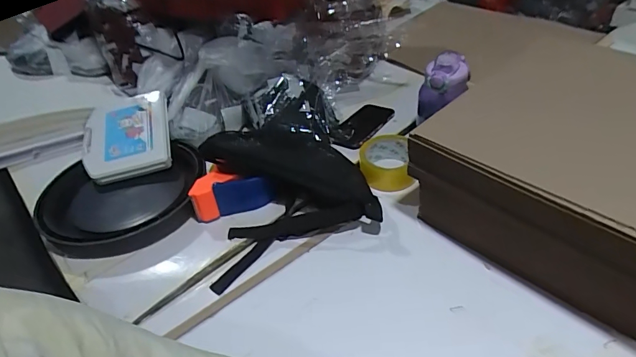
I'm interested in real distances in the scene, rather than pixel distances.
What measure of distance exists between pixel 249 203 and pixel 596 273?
0.489m

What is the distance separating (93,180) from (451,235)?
635mm

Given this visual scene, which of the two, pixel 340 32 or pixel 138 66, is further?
pixel 138 66

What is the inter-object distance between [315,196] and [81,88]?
2.302 ft

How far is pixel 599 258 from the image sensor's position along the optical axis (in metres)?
0.464

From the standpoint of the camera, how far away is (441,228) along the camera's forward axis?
0.646m

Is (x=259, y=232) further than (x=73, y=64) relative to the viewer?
No

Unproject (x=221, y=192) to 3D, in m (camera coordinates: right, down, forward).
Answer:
(-0.157, 0.023, 0.683)

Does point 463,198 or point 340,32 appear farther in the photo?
point 340,32

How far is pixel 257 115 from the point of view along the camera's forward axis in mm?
834

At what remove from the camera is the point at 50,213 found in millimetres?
714

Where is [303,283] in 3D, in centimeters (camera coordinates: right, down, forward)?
(-2.0, 15.2, 61.3)

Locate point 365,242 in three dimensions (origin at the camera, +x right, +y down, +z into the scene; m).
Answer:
(0.073, 0.099, 0.648)

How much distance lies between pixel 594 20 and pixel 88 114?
234.9 cm

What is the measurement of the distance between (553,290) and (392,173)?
0.965 feet

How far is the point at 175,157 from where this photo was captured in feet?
2.675

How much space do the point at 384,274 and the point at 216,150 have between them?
33.6 cm

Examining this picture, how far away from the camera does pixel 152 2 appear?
972 mm

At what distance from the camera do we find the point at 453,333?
0.534m

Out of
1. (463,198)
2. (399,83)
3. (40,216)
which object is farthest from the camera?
(399,83)

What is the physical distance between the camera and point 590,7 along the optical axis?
2.140m

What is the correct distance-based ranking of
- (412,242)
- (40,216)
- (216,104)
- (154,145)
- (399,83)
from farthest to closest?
(399,83) → (216,104) → (154,145) → (40,216) → (412,242)

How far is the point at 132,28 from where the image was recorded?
0.976 metres
